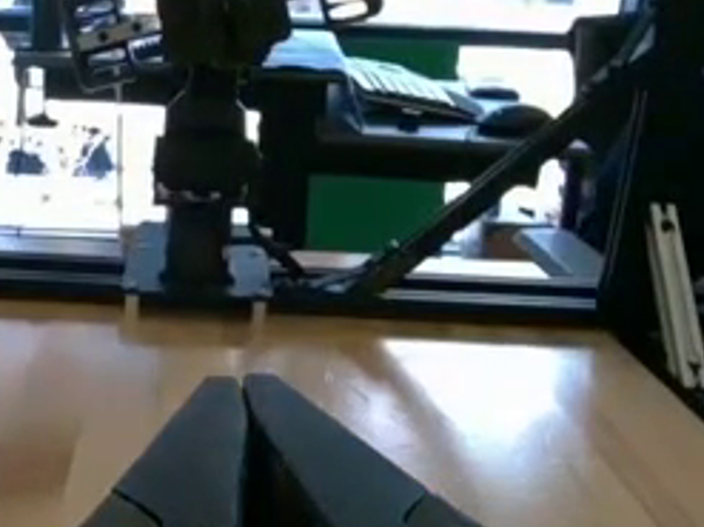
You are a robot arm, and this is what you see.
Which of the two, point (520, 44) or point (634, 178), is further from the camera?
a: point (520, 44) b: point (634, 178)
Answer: a
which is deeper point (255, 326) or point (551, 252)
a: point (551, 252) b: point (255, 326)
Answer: a
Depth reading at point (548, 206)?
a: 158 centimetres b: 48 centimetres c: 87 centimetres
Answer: c
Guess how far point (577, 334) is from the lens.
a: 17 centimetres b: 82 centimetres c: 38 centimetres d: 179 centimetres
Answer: b
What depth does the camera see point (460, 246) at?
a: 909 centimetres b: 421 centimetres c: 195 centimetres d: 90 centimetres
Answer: d
